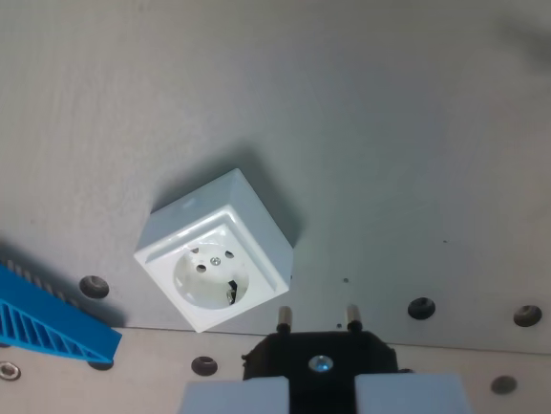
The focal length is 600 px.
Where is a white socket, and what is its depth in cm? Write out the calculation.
Pixel: (213, 249)
Opposite edges: (158, 285), (274, 223)
Apparent size = sqrt((274 - 158)^2 + (285 - 223)^2) = 132 px
Actual size ≈ 7.1 cm
Depth = focal length * actual size / apparent size = 600 * 7.1 / 132 = 32.3 cm
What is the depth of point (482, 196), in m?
0.34
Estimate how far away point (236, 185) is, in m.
0.31
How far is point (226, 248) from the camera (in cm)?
29.9
